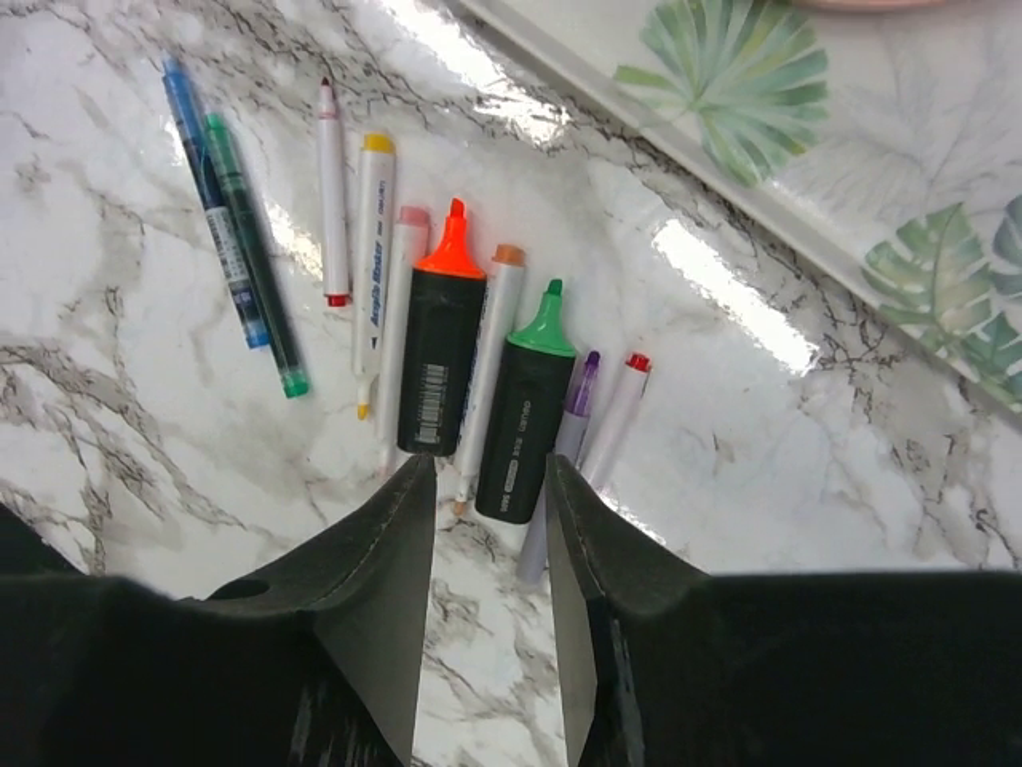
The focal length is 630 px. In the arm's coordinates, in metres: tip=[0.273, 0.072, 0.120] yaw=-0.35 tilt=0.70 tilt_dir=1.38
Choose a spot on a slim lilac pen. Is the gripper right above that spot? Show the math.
Slim lilac pen: at (577, 406)
Spot straight below the gripper: (531, 395)
Gap right in the picture ≈ 0.017 m
Gap up in the picture ≈ -0.006 m
Picture right, in the arm's axes = (cos(yaw), sin(yaw)) = (cos(-0.35), sin(-0.35)) = (0.939, -0.343)
Picture up, in the arm's axes = (-sin(yaw), cos(yaw)) = (0.343, 0.939)
Move = gap right × picture right + gap up × picture up = 0.017 × (0.939, -0.343) + (-0.006) × (0.343, 0.939) = (0.014, -0.011) m
Goal = tip + move = (0.273, 0.072) + (0.014, -0.011) = (0.287, 0.061) m
Length of the move = √(0.014² + (-0.011)²) = 0.018 m
Lined up (within 0.02 m)? 0.018 < 0.02, so yes
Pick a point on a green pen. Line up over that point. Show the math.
Green pen: at (217, 139)
Spot straight below the gripper: (531, 395)
Gap right in the picture ≈ -0.124 m
Gap up in the picture ≈ 0.098 m
Picture right, in the arm's axes = (cos(yaw), sin(yaw)) = (cos(-0.35), sin(-0.35)) = (0.939, -0.343)
Picture up, in the arm's axes = (-sin(yaw), cos(yaw)) = (0.343, 0.939)
Move = gap right × picture right + gap up × picture up = -0.124 × (0.939, -0.343) + 0.098 × (0.343, 0.939) = (-0.083, 0.135) m
Goal = tip + move = (0.273, 0.072) + (-0.083, 0.135) = (0.190, 0.207) m
Length of the move = √((-0.083)² + 0.135²) = 0.158 m
Lined up already (within 0.02 m)? 0.158 ≥ 0.02, so no
